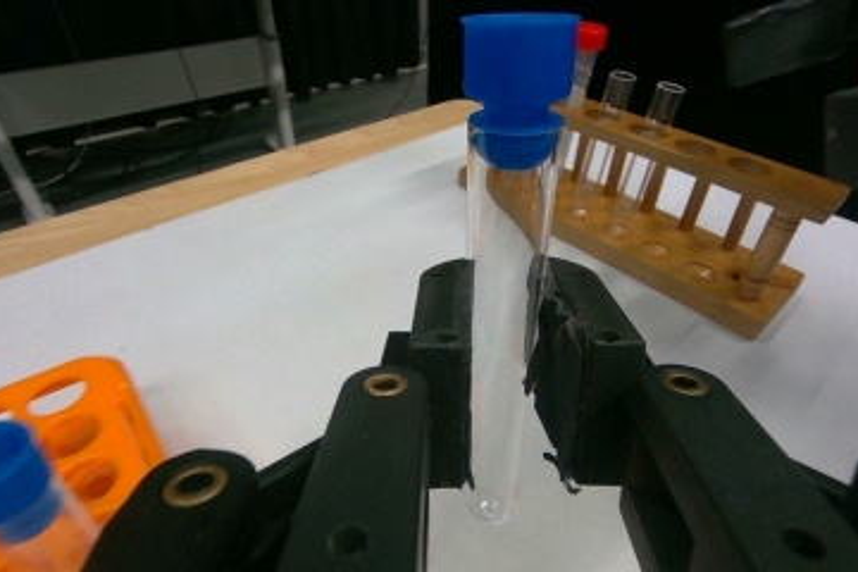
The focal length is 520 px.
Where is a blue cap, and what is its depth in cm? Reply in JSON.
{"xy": [1, 470], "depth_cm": 9.0}
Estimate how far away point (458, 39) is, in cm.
131.4
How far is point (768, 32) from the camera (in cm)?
19.8
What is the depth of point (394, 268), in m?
0.331
